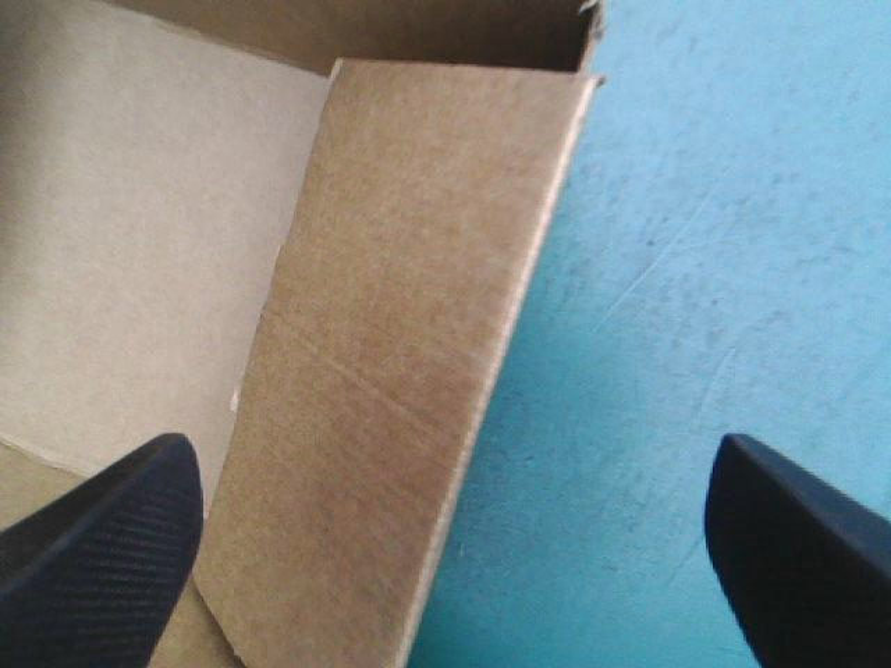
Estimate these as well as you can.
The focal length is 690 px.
The remaining forward travel before the fingers are even with the box at 450,117 is 7 centimeters.
